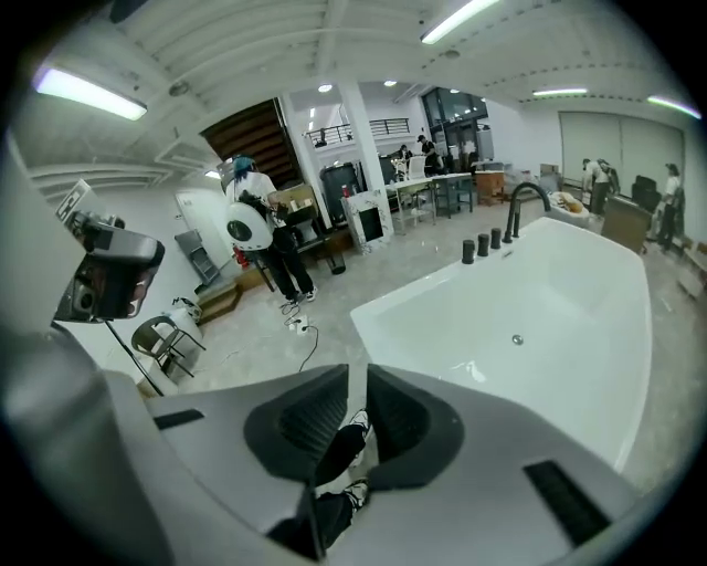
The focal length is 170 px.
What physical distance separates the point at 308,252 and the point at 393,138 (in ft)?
21.135

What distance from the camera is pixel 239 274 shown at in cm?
248.2

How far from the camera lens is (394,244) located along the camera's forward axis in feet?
7.675

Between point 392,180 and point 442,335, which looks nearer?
point 442,335

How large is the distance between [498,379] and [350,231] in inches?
96.87

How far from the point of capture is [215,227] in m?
3.479

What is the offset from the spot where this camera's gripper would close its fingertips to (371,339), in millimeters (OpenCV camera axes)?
(41, 88, 306)

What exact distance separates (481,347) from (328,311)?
118.9 cm

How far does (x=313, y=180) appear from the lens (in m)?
2.271

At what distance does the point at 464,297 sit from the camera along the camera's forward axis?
58.9cm

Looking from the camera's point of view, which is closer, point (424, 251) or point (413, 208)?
point (424, 251)

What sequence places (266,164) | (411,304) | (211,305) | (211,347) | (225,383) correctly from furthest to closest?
(266,164) → (211,305) → (211,347) → (225,383) → (411,304)

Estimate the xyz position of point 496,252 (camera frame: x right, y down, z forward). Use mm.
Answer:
(582, -136, 579)

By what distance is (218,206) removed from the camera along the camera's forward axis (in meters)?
3.604

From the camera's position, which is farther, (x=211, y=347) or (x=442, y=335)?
(x=211, y=347)

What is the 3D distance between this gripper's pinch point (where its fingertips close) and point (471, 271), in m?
0.625

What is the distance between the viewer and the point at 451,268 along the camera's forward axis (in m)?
0.574

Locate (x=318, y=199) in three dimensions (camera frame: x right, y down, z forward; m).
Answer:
(-0.621, -1.332, 2.396)

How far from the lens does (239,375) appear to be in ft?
3.554

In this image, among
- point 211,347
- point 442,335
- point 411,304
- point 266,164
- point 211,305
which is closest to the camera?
point 411,304

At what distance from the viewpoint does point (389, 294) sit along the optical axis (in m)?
0.546

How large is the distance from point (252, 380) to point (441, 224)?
10.412ft

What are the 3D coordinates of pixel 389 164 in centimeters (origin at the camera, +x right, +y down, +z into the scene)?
(52.6, -205.9, 245.6)

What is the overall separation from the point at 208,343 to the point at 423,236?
324.3 cm

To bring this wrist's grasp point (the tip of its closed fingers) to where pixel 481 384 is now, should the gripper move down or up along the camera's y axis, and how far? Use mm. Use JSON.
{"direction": "down", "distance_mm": 381}

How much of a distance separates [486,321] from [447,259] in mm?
1124

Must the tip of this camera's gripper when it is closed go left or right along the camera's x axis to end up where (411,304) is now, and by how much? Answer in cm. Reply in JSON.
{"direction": "right", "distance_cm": 17.6}
